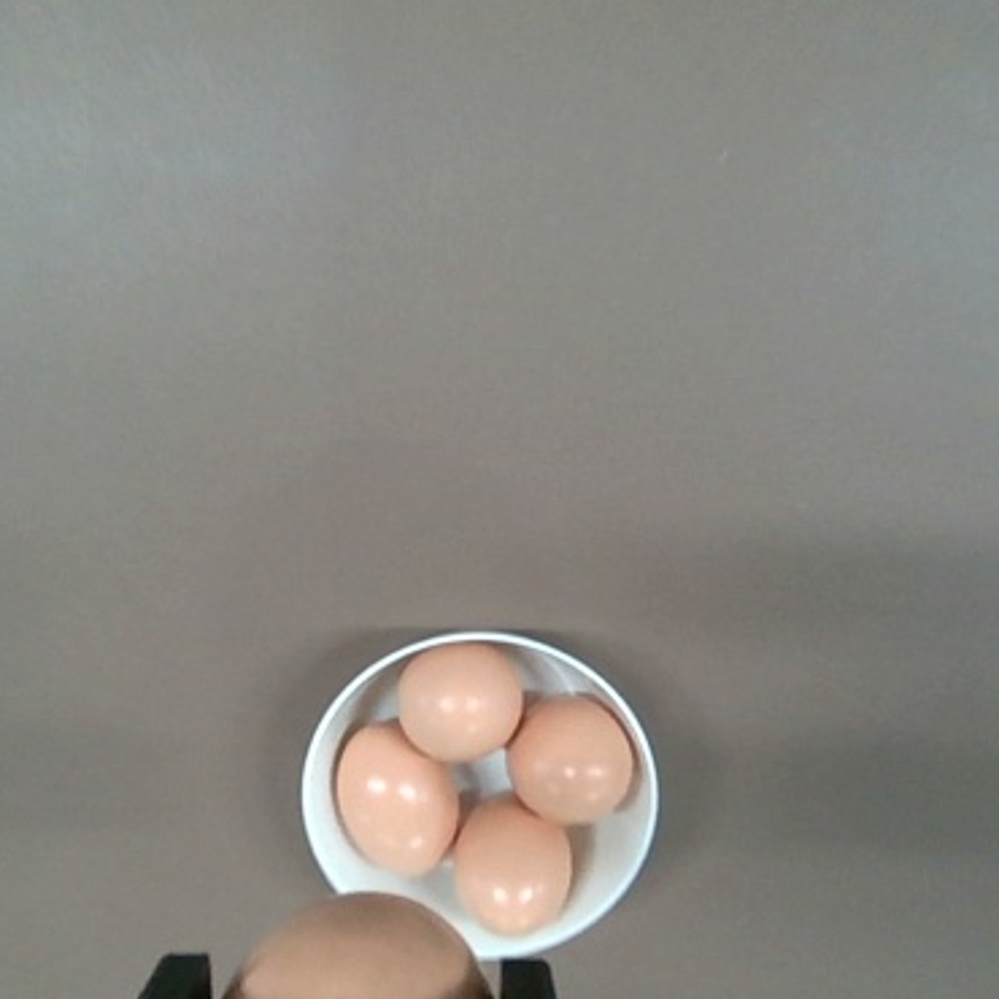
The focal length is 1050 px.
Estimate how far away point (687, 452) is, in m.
0.362
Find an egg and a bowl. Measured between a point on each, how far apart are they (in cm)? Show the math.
Egg: pixel (460, 692), depth: about 33.3 cm
Bowl: pixel (611, 849), depth: about 36.4 cm
Offset across the image: about 7.8 cm
Depth offset = 36.4 - 33.3 = 3.1 cm
Straight-line distance = sqrt(offset across the image^2 + depth offset^2) = sqrt(7.8^2 + 3.1^2) = 8.4 cm
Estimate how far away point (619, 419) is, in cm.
36.0
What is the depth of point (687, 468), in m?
0.363
